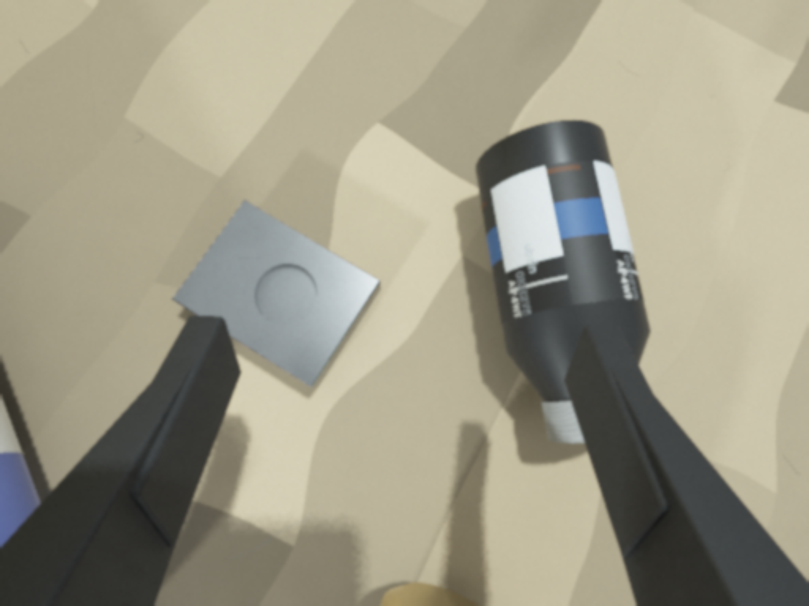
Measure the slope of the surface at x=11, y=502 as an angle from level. 89 degrees
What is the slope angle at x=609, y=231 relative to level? 22 degrees
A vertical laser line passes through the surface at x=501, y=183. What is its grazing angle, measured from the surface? 33 degrees
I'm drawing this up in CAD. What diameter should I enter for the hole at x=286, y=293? 2.4 cm
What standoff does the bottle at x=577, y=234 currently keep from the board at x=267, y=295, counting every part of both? 4.2 cm
